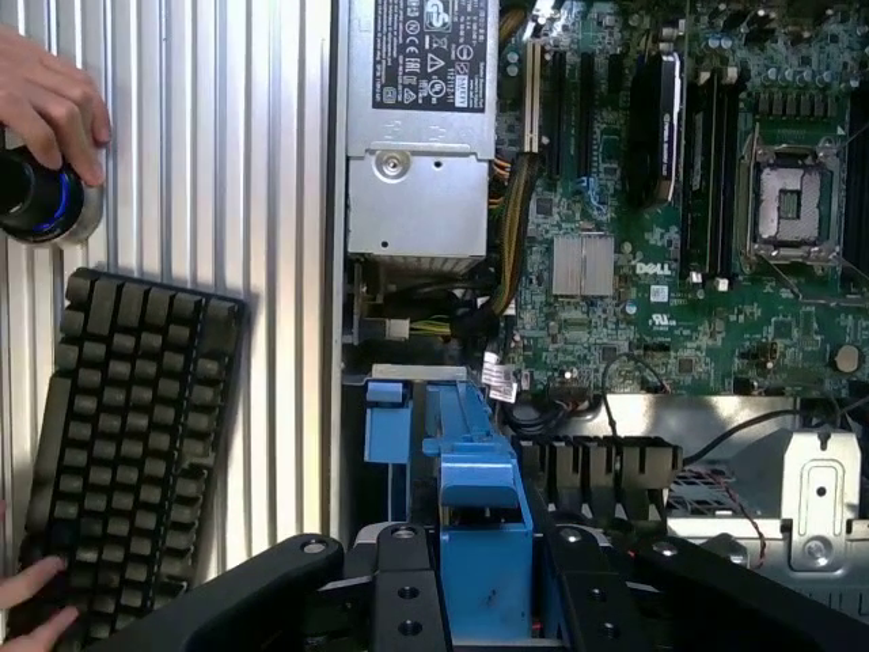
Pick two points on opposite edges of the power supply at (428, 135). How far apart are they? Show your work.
Real size: about 6.6 cm
Edges: (346, 135), (494, 135)
Apparent size = 494 - 346 = 148 px
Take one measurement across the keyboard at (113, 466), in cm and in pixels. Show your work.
Real size: about 12.1 cm
Edges: (37, 452), (210, 485)
Apparent size = sqrt((210 - 37)^2 + (485 - 452)^2) = 176 px
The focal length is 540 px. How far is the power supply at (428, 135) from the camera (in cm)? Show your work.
Distance = focal length * real size / apparent size = 540 * 6.6 / 148 = 24.1 cm
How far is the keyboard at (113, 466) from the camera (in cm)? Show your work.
Distance = focal length * real size / apparent size = 540 * 12.1 / 176 = 37.1 cm
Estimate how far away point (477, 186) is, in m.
0.24
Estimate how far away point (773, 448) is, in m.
0.33
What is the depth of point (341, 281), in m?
0.24
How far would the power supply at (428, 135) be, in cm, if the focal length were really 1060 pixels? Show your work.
Distance = focal length * real size / apparent size = 1060 * 6.6 / 148 = 47.3 cm
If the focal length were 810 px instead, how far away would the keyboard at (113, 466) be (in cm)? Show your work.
Distance = focal length * real size / apparent size = 810 * 12.1 / 176 = 55.7 cm
